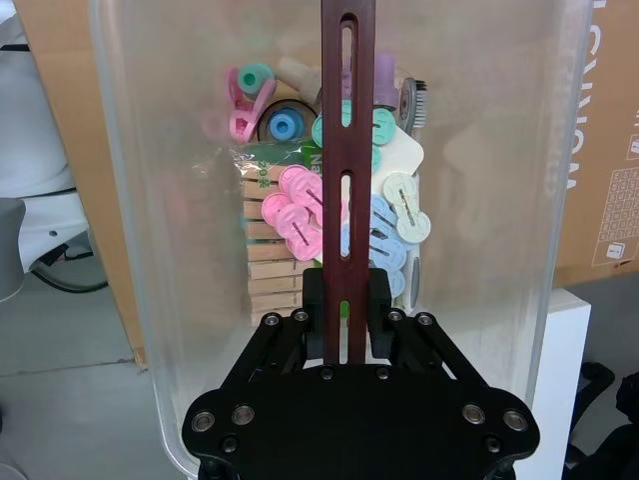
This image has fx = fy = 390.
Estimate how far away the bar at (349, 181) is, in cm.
15.4
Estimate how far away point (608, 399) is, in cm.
130.6
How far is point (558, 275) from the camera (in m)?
0.489
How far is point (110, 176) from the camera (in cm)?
35.1
